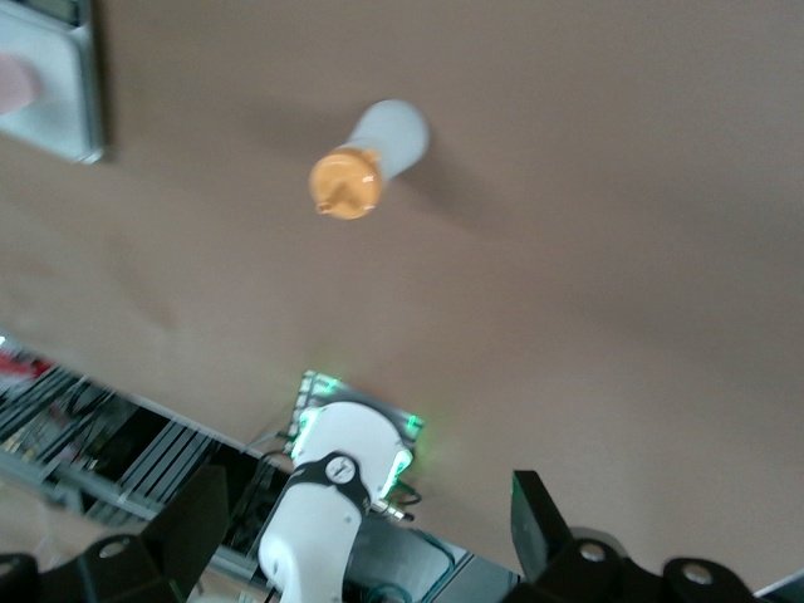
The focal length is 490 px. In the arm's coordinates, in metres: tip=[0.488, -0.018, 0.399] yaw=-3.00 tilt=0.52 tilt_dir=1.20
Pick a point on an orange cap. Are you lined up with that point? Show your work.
Orange cap: pixel (344, 181)
Going straight down, the gripper lands at: (495, 155)
Error right in the picture ≈ -0.099 m
Error up in the picture ≈ 0.018 m, ignoring height (the point only appears below the landing spot because of the viewpoint)
Picture right, in the arm's axes = (cos(yaw), sin(yaw)) = (cos(-3.00), sin(-3.00)) = (-0.990, -0.141)
Picture up, in the arm's axes = (-sin(yaw), cos(yaw)) = (0.141, -0.990)
Move = error right × picture right + error up × picture up = -0.099 × (-0.990, -0.141) + 0.018 × (0.141, -0.990) = (0.101, -0.004) m
New position = tip + move = (0.488, -0.018) + (0.101, -0.004) = (0.589, -0.022) m
Length of the move = √(0.101² + (-0.004)²) = 0.101 m
Lined up (within 0.02 m)? 0.101 ≥ 0.02, so no
